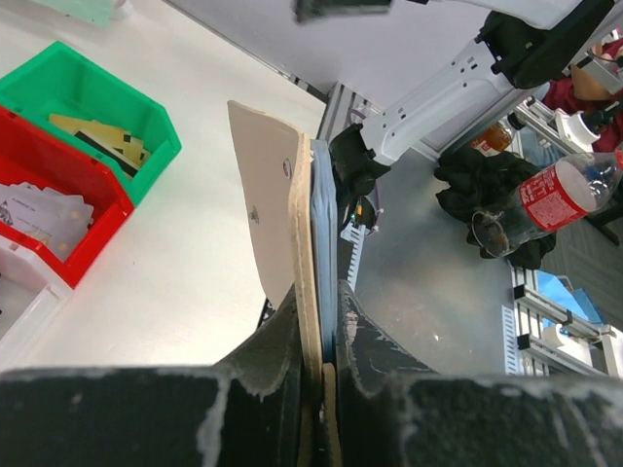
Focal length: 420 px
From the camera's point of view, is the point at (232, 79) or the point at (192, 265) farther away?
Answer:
Between the point at (192, 265) and the point at (232, 79), the more distant from the lens is the point at (232, 79).
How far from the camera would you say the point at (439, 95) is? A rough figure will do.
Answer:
The distance from the camera to the point at (439, 95) is 21 in.
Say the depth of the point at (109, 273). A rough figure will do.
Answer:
In this image, the depth of the point at (109, 273) is roughly 20 in.
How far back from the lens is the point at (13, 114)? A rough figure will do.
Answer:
The camera is separated from the point at (13, 114) by 18 in.
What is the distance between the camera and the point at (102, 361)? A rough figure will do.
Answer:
The distance between the lens and the point at (102, 361) is 18 in.
